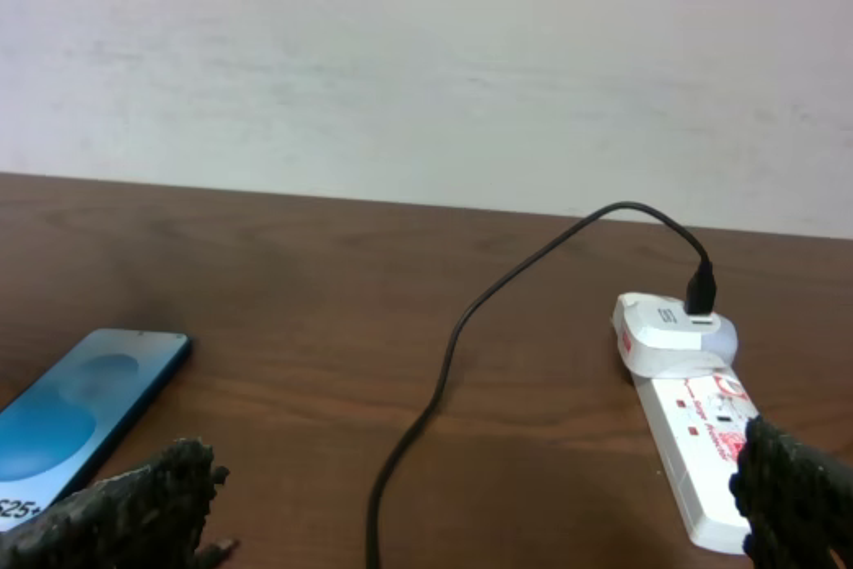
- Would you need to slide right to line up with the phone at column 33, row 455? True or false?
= false
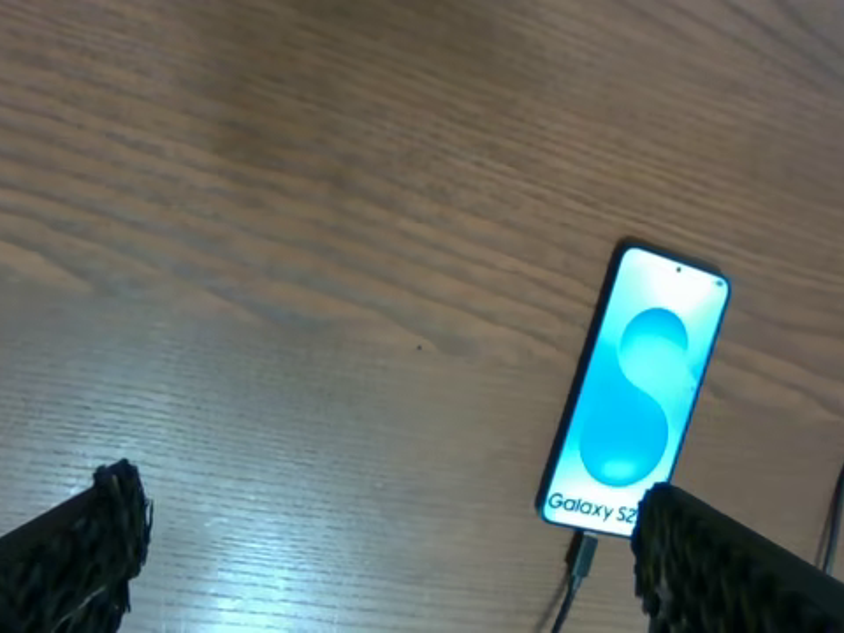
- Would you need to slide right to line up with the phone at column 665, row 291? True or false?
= true
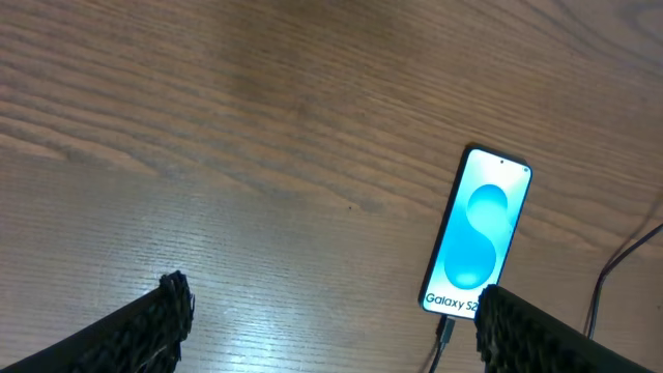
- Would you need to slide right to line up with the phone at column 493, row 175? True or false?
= true
